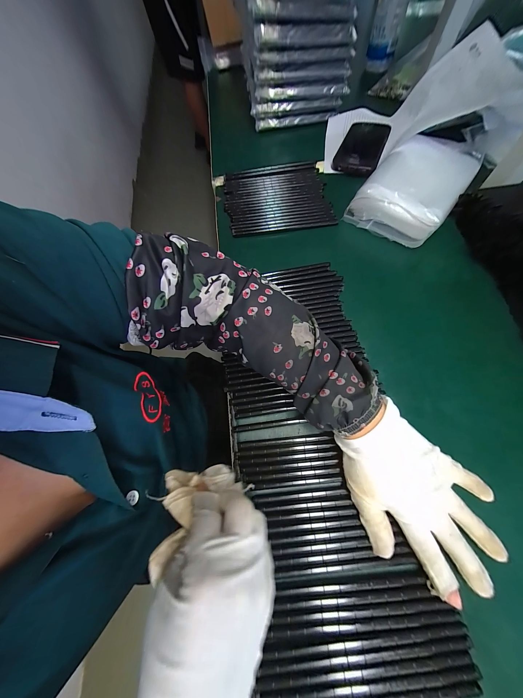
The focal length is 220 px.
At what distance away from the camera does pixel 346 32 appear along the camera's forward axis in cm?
41.4

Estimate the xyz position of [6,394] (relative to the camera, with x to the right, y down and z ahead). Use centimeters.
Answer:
(-13.3, 2.4, 11.5)

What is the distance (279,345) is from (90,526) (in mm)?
190

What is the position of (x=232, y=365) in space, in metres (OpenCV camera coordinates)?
(-0.037, 0.020, 0.275)

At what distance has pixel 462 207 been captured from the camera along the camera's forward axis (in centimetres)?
34.4

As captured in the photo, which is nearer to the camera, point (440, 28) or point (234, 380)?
point (234, 380)

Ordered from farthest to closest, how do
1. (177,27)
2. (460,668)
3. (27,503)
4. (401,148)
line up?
(177,27), (401,148), (460,668), (27,503)

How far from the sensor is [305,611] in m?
0.188

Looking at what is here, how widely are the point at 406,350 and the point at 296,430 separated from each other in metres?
0.177

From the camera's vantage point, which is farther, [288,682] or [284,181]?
[284,181]

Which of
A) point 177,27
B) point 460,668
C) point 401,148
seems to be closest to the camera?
point 460,668

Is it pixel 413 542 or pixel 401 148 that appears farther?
pixel 401 148

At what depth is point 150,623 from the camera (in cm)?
13.3

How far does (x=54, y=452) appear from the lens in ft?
0.441

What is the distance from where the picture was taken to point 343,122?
491 millimetres

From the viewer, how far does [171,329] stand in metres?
0.181

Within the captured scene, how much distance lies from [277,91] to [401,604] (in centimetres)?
80.0

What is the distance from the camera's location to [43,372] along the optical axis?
126mm

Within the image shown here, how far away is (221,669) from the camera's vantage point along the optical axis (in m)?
0.118

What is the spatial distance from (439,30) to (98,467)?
2.730 feet

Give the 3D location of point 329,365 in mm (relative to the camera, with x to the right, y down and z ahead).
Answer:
(60, 15, 192)

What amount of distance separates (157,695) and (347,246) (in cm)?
48.4

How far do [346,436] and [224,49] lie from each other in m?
1.092
